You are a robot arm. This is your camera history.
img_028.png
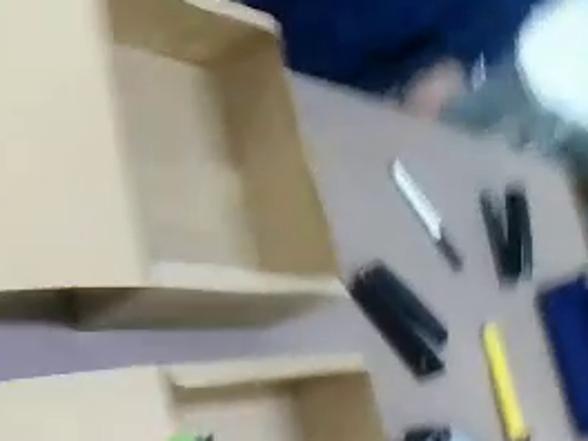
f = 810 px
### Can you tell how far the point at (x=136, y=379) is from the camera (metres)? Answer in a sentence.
Relative to the camera, the point at (x=136, y=379) sits at a depth of 0.444 m.

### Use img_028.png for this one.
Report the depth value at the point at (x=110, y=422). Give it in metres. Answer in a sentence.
The point at (x=110, y=422) lies at roughly 0.426 m from the camera.

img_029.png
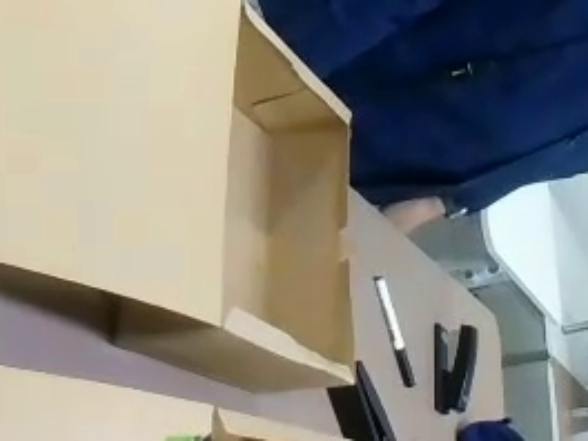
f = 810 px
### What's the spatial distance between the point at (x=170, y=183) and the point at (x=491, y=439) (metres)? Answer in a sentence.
As the crow flies, the point at (x=170, y=183) to the point at (x=491, y=439) is 0.738 m.

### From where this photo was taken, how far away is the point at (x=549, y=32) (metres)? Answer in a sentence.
Along the camera's viewing axis, the point at (x=549, y=32) is 0.788 m out.

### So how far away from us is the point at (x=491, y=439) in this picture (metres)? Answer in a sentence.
In camera coordinates, the point at (x=491, y=439) has a depth of 1.042 m.

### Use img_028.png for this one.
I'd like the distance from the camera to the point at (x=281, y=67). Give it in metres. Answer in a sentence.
The distance between the lens and the point at (x=281, y=67) is 0.649 m.

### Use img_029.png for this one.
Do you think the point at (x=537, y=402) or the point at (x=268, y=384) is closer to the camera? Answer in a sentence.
Of the point at (x=537, y=402) and the point at (x=268, y=384), the one in front from the camera's view is the point at (x=268, y=384).

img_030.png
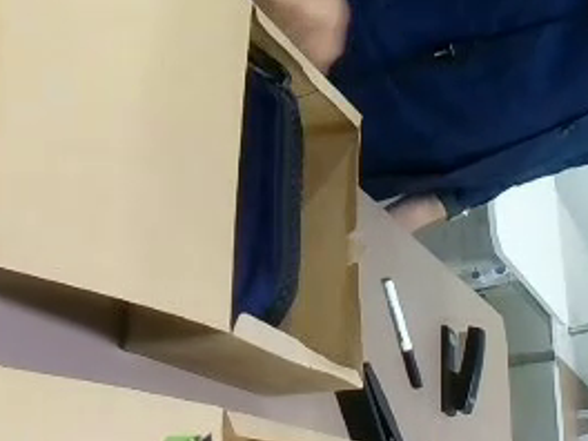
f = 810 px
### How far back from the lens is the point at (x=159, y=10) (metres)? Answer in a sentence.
The distance between the lens and the point at (x=159, y=10) is 0.487 m.

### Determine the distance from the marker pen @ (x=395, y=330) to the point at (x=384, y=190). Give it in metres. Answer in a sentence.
The segment joining the marker pen @ (x=395, y=330) and the point at (x=384, y=190) has a length of 0.177 m.

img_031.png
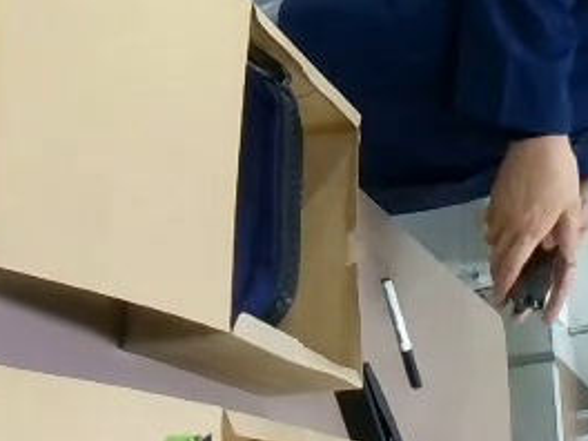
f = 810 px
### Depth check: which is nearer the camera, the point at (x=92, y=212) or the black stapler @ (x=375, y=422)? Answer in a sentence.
Comparing how far the point at (x=92, y=212) and the black stapler @ (x=375, y=422) are from the camera, the nearer is the point at (x=92, y=212).

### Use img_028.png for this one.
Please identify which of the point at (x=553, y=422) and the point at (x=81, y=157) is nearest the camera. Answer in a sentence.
Checking the point at (x=553, y=422) against the point at (x=81, y=157), the one with less depth is the point at (x=81, y=157).

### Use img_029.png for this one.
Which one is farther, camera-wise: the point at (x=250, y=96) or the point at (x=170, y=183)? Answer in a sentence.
Given the point at (x=250, y=96) and the point at (x=170, y=183), the farther one from the lens is the point at (x=250, y=96).

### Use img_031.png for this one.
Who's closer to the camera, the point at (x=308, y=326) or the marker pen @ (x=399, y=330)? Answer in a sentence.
Checking the point at (x=308, y=326) against the marker pen @ (x=399, y=330), the one with less depth is the point at (x=308, y=326).

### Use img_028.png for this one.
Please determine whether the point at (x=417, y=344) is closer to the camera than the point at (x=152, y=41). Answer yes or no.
No.

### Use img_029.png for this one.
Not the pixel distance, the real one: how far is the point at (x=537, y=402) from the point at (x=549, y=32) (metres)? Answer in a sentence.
The distance separating the point at (x=537, y=402) and the point at (x=549, y=32) is roughly 1.672 m.

